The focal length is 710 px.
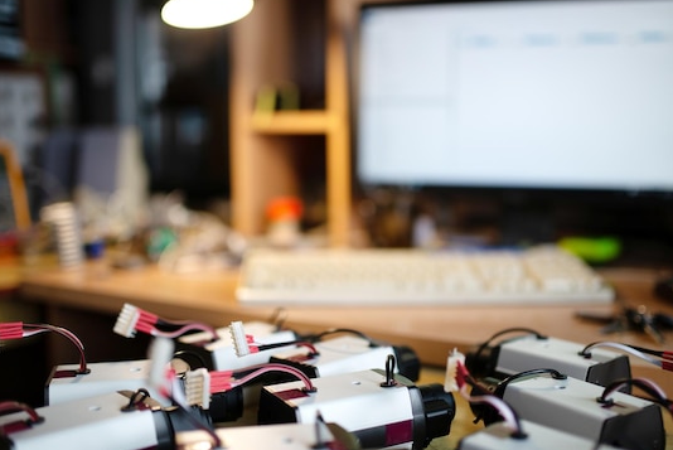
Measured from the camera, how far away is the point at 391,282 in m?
1.02

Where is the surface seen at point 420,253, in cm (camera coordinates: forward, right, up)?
(123, 15, -5)

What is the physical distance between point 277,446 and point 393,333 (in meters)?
0.43

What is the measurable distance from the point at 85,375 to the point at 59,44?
5.12 ft

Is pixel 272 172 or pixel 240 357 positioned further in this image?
pixel 272 172

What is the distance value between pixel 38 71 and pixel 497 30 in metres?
1.23

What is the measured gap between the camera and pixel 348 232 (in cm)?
144

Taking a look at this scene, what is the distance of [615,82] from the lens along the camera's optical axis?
1189 mm

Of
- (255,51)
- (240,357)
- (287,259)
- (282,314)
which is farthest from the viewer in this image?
(255,51)

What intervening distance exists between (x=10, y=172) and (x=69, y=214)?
30 centimetres

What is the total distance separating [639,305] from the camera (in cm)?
97

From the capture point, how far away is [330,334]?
0.73 m

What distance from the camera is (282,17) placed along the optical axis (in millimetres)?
1641

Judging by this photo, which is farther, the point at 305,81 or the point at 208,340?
the point at 305,81

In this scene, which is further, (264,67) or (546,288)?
(264,67)

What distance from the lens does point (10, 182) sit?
1515 millimetres

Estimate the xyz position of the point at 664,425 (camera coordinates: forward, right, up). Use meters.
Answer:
(0.57, 0.27, -0.16)

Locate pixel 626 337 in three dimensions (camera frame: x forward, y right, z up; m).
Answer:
(0.83, 0.34, -0.13)

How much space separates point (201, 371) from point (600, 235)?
105 cm

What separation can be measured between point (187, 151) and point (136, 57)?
33 centimetres

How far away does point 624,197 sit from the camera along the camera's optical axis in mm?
1187

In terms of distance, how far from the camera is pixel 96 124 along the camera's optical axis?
6.63ft

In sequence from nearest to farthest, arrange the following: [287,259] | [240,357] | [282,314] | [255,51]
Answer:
[240,357] < [282,314] < [287,259] < [255,51]
